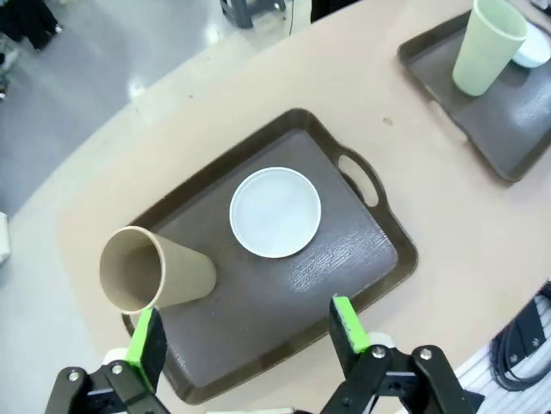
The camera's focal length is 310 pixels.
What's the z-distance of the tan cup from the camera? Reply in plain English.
It's roughly 37.9 centimeters from the lens.
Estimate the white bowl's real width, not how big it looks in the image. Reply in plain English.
Maybe 11.3 centimeters.
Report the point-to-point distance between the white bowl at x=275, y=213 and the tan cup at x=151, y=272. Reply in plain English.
Close to 18.3 centimeters.
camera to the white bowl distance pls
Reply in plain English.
It's 42.1 centimeters away.
